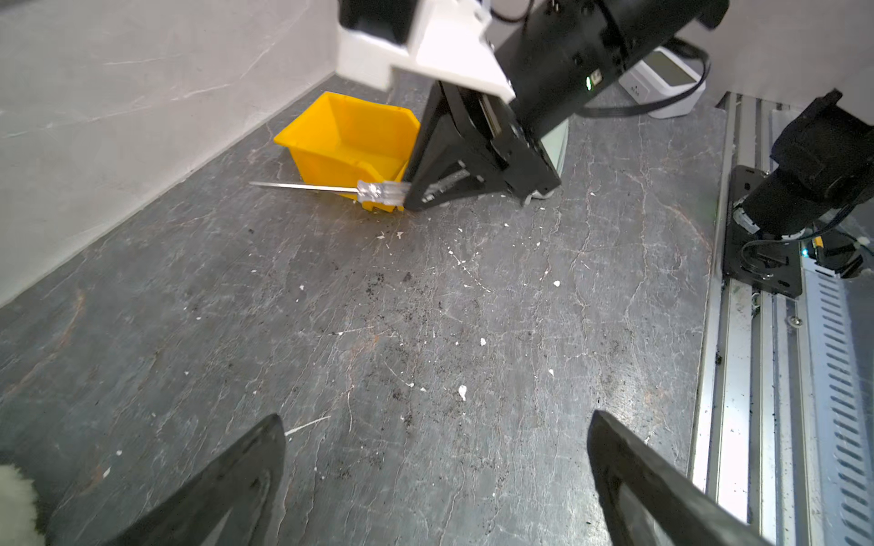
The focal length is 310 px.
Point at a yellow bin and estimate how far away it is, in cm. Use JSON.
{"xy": [350, 139], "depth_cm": 47.1}
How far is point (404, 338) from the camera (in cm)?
32.8
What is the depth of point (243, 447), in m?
0.078
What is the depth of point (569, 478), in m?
0.258
